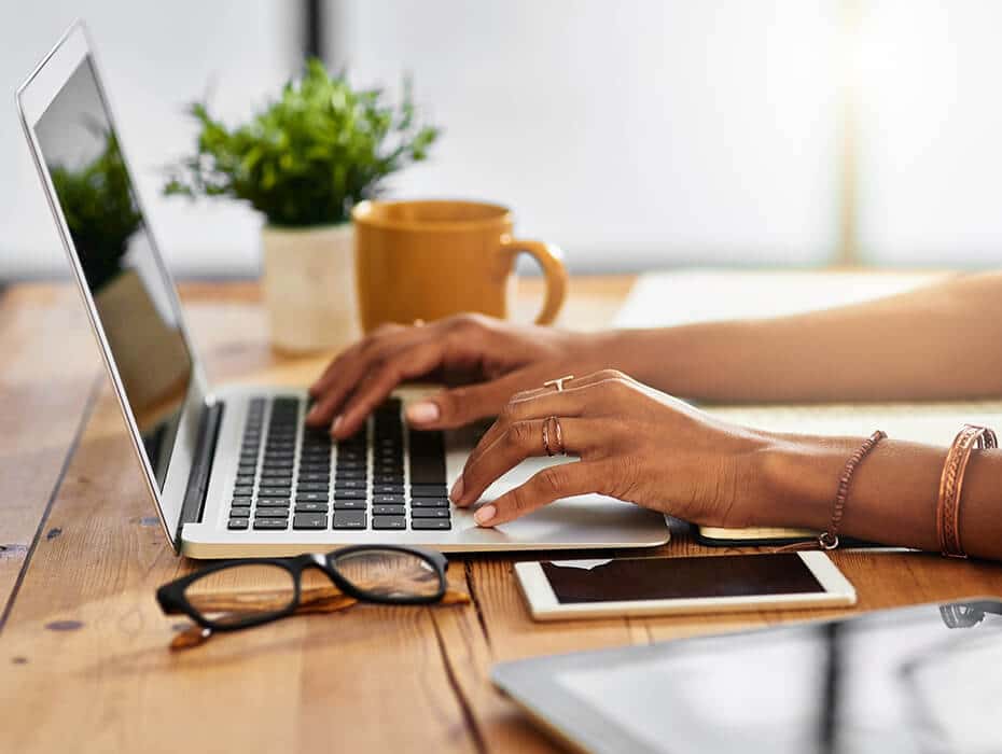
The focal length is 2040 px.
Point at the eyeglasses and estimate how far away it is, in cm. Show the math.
Location: (288, 592)
Edges: (161, 605), (447, 567)
Apparent size = sqrt((447 - 161)^2 + (605 - 567)^2) = 289 px
Physical size: about 11.4 cm
Distance = focal length * physical size / apparent size = 2040 * 11.4 / 289 = 80.5 cm
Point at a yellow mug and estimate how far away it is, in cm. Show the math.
Location: (444, 261)
Edges: (356, 256), (565, 269)
Apparent size = sqrt((565 - 356)^2 + (269 - 256)^2) = 209 px
Physical size: about 11.5 cm
Distance = focal length * physical size / apparent size = 2040 * 11.5 / 209 = 112.2 cm
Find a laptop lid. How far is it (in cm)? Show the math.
Location: (115, 267)
Edges: (55, 47), (176, 547)
Apparent size = sqrt((176 - 55)^2 + (547 - 47)^2) = 514 px
Physical size: about 23.8 cm
Distance = focal length * physical size / apparent size = 2040 * 23.8 / 514 = 94.5 cm
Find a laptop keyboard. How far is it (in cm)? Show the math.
Location: (336, 474)
Edges: (239, 468), (444, 480)
Apparent size = sqrt((444 - 239)^2 + (480 - 468)^2) = 205 px
Physical size: about 9.3 cm
Distance = focal length * physical size / apparent size = 2040 * 9.3 / 205 = 92.5 cm
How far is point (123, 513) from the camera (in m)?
0.92
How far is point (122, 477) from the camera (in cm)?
97.3
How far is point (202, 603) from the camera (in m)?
0.79
